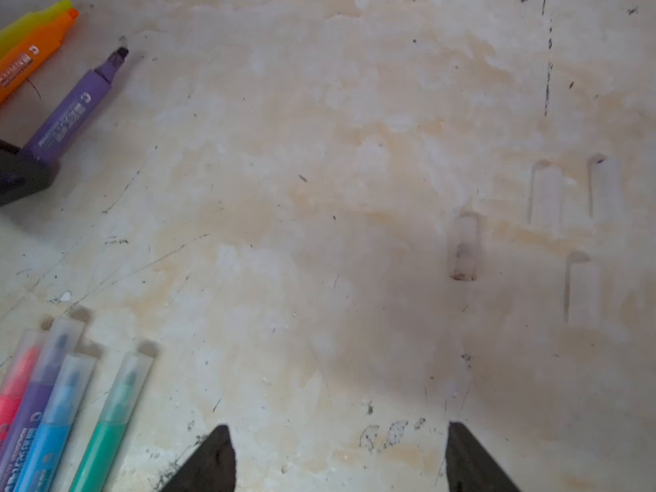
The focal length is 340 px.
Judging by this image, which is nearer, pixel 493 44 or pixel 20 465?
pixel 20 465

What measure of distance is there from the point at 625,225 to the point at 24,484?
1.266ft

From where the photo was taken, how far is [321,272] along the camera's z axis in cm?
21.7

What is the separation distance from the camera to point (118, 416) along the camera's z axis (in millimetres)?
193

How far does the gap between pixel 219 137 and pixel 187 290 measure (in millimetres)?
104

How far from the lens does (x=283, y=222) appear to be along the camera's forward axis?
22.7 centimetres

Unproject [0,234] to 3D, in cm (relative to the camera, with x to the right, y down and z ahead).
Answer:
(-22.4, -0.7, 23.8)

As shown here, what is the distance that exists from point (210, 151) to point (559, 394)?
0.268 metres

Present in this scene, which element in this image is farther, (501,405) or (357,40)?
(357,40)

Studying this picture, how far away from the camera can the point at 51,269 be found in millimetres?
229

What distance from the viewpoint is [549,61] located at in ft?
0.809

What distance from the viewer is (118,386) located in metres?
0.197

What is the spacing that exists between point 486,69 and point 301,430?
10.43 inches

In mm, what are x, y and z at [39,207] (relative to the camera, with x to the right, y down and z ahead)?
(-201, -24, 242)

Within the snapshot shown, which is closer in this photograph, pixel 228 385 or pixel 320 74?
pixel 228 385

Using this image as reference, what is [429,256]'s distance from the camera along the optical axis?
0.215 meters

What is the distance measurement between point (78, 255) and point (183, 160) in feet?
0.298

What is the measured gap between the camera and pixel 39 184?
0.238 metres

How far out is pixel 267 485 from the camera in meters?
0.187

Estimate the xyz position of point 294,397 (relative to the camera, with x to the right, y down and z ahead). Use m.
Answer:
(-0.020, 0.085, 0.198)

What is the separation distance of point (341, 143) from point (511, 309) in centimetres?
15.2
